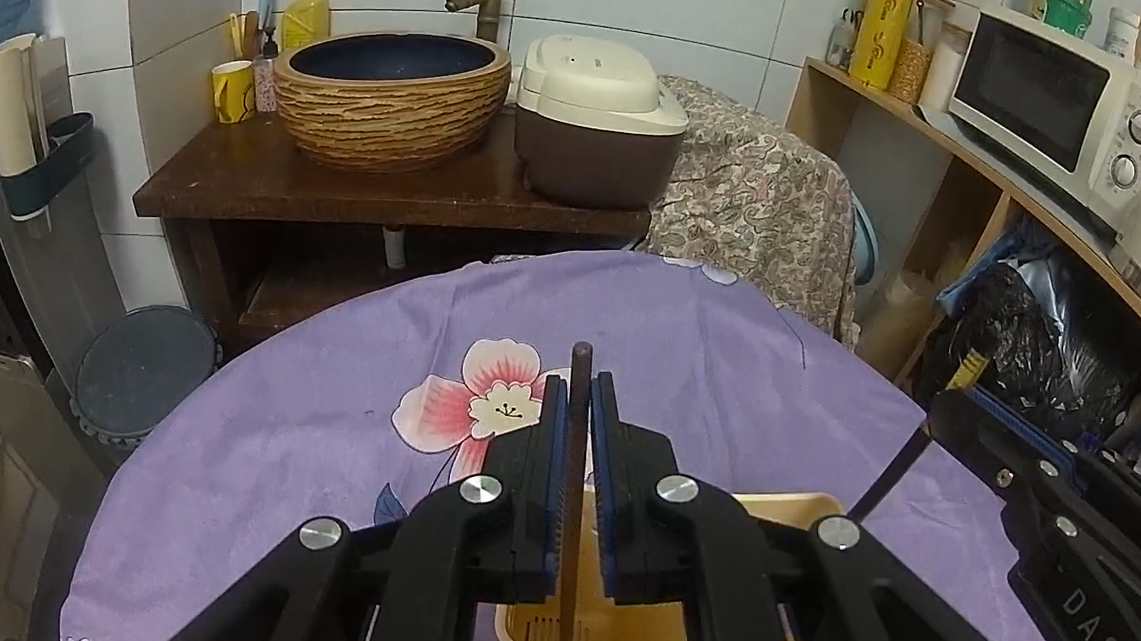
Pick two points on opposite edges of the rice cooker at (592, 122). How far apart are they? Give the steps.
Actual span ~ 21.6 cm
Endpoints: (517, 117), (685, 129)
Span in the image = sqrt((685 - 517)**2 + (129 - 117)**2) = 168 px
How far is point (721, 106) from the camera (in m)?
0.884
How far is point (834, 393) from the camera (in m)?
0.449
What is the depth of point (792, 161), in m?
0.710
